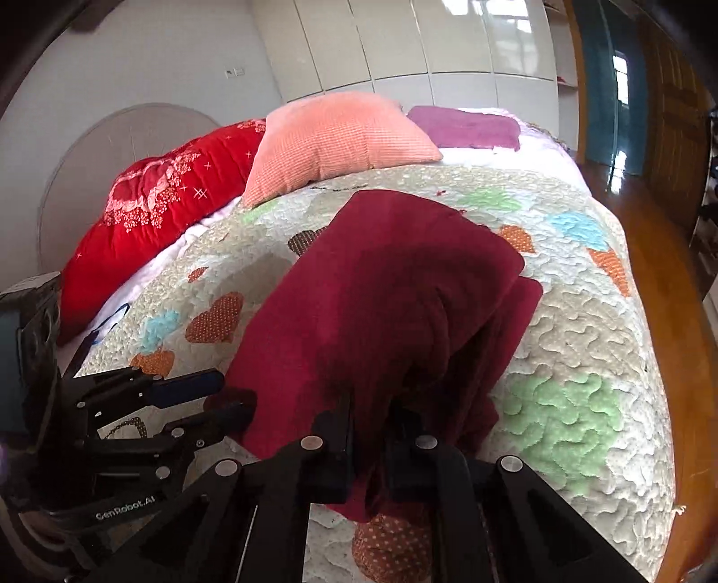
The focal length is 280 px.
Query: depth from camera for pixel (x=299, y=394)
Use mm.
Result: 145 mm
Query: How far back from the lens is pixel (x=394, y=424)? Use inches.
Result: 3.6 in
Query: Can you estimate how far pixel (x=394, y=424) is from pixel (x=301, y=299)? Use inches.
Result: 4.9 in
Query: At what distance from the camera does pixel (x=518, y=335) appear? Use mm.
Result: 177 mm
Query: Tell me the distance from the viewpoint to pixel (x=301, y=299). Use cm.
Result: 19.1 cm
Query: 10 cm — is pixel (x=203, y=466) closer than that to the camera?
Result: No
